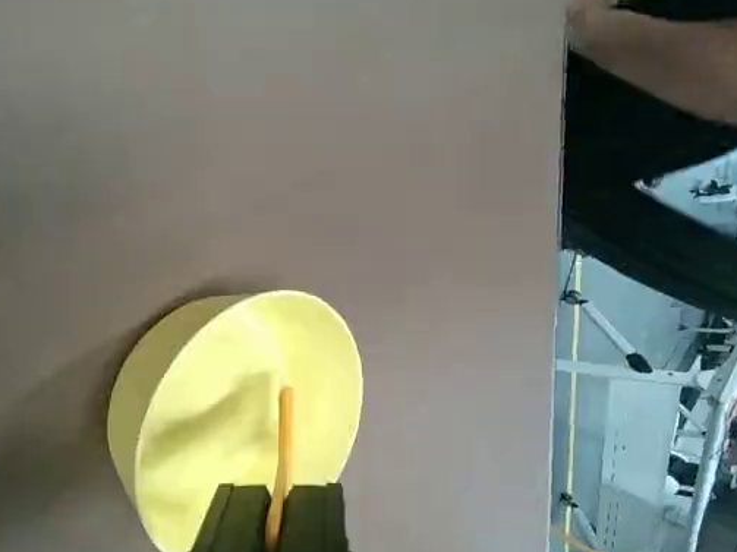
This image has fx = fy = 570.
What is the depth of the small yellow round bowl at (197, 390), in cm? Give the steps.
True size ≈ 11.2 cm
Edges: (114, 462), (356, 347)
Apparent size = sqrt((356 - 114)^2 + (462 - 347)^2) = 268 px
Depth = focal length * true size / apparent size = 570 * 11.2 / 268 = 23.8 cm
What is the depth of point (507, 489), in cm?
57.0
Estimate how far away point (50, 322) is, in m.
0.203
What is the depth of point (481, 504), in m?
0.527
